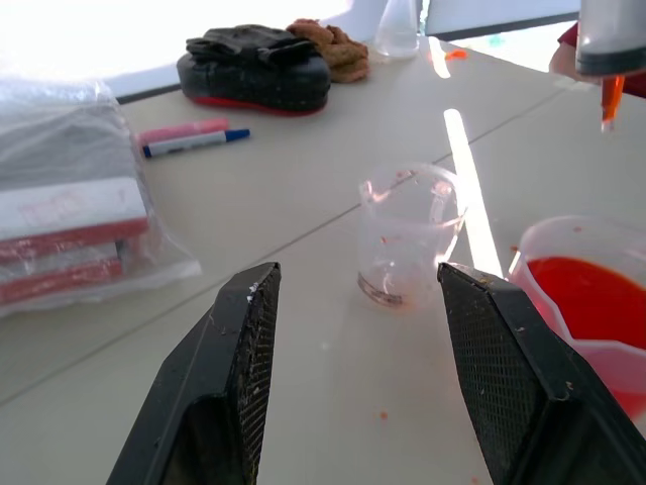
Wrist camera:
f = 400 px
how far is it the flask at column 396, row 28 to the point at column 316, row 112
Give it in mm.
That's roughly 317 mm.
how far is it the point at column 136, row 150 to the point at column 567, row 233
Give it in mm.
That's roughly 423 mm.
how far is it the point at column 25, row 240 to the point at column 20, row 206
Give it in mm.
That's roughly 43 mm.
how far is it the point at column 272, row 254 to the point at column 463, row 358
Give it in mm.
That's roughly 280 mm.
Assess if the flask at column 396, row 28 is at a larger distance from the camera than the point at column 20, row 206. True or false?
true
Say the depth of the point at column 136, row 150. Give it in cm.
Maybe 44.4 cm.
